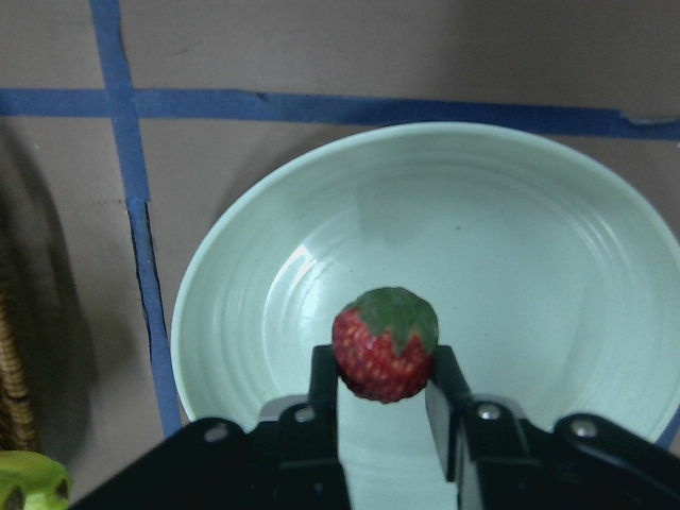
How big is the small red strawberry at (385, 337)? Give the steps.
Real size ≈ 3.3 cm
Opposite edges: (385, 288), (385, 402)
Apparent size = 402 − 288 = 114 px
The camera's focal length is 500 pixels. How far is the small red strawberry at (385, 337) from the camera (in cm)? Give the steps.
Depth = focal length × real size ÷ apparent size = 500 × 3.3 ÷ 114 = 14.5 cm
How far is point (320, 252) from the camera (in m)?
0.189
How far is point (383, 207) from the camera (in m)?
0.179
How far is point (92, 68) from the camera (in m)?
0.170
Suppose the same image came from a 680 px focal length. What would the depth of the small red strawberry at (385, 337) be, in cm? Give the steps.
Depth = focal length × real size ÷ apparent size = 680 × 3.3 ÷ 114 = 19.7 cm
